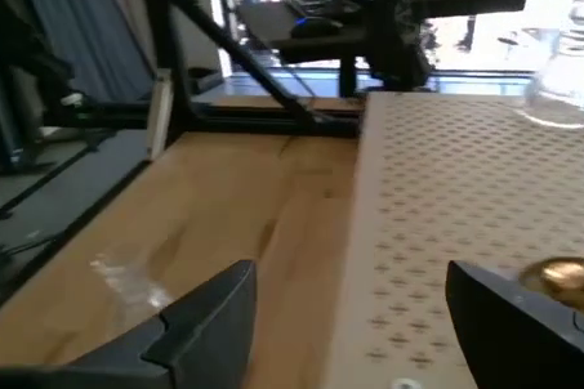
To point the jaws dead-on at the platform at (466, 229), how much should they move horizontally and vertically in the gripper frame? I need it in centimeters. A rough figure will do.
You'd move 7 centimeters right and 3 centimeters down.

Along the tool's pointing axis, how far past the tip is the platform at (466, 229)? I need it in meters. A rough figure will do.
About 0.10 meters along the axis.

